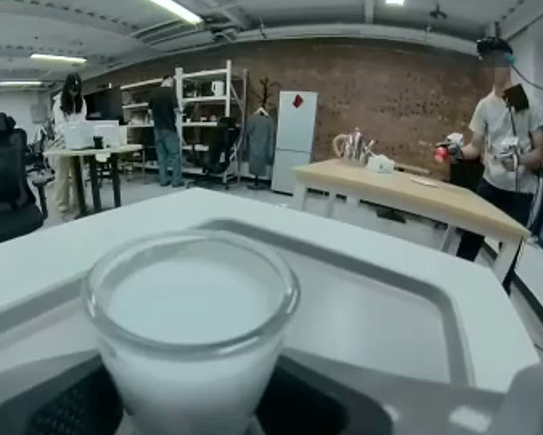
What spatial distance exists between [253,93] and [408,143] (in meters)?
1.986

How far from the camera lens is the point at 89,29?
7.426 feet

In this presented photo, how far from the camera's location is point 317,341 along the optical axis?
0.115 metres

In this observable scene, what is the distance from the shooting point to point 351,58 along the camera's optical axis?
2702 millimetres

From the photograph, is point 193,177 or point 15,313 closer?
point 15,313

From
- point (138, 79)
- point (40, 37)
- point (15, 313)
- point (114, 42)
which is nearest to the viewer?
point (15, 313)

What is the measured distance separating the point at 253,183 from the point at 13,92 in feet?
16.244

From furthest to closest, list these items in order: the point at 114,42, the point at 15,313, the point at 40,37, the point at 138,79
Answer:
the point at 138,79 → the point at 114,42 → the point at 40,37 → the point at 15,313

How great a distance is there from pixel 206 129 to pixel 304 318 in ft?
11.430

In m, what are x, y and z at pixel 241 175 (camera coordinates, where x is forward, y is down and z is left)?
(3.484, -0.605, 0.410)

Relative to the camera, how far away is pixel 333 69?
2782 mm

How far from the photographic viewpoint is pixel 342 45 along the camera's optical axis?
2676 mm

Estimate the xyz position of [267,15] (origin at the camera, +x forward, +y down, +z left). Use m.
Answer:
(2.645, -2.520, -0.112)

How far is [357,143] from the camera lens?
3.875 ft

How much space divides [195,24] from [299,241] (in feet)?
11.576

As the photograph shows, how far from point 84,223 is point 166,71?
4113mm

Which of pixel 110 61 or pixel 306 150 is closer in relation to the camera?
pixel 306 150

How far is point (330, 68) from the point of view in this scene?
278.6 cm

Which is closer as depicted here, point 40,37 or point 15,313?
point 15,313

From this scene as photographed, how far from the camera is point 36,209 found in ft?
2.647

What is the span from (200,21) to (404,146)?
262.1 centimetres

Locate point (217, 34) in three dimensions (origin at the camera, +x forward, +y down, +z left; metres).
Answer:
(2.709, -2.376, 0.539)

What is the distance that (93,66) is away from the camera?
3550 mm
